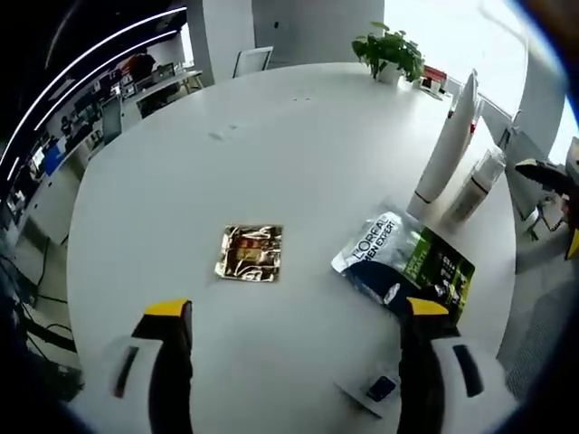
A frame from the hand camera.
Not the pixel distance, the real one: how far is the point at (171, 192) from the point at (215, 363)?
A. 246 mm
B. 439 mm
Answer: A. 246 mm
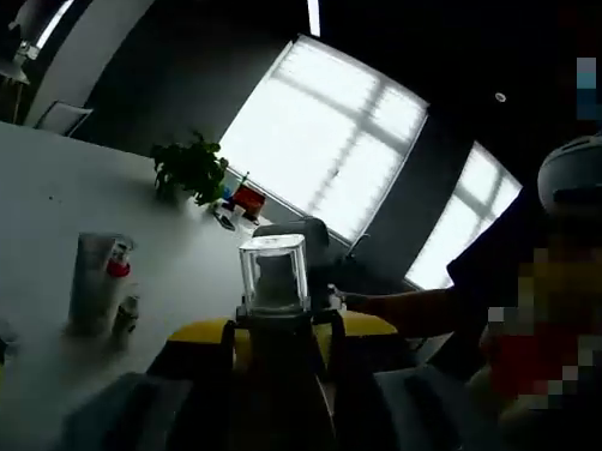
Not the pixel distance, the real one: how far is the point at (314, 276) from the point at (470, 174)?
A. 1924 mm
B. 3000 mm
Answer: B. 3000 mm
